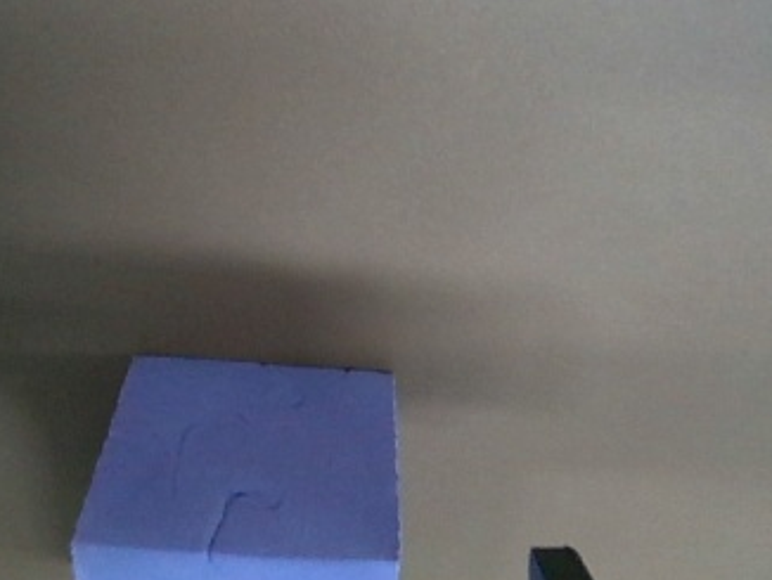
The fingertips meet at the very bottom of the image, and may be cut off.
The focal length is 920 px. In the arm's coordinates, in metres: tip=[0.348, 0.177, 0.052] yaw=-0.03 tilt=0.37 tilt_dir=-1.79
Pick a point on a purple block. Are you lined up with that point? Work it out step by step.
Purple block: at (242, 578)
Where the gripper would land: (271, 505)
Gap right in the image ≈ -0.005 m
Gap up in the image ≈ -0.007 m
Image right, in the arm's axes = (cos(yaw), sin(yaw)) = (cos(-0.03), sin(-0.03)) = (1.000, -0.030)
Image up, in the arm's axes = (-sin(yaw), cos(yaw)) = (0.030, 1.000)
Move = gap right · image right + gap up · image up = -0.005 · (1.000, -0.030) + (-0.007) · (0.030, 1.000) = (-0.005, -0.007) m
Goal = tip + move = (0.348, 0.177) + (-0.005, -0.007) = (0.343, 0.170) m
Length of the move = √((-0.005)² + (-0.007)²) = 0.009 m
Lined up (within 0.02 m)? 0.009 < 0.02, so yes
